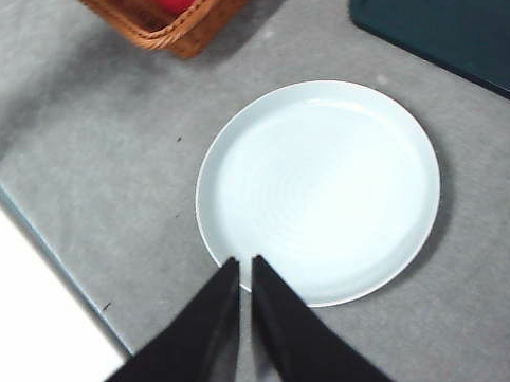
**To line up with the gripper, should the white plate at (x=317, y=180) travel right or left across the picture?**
left

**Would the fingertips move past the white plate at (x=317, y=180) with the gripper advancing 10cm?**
Nope

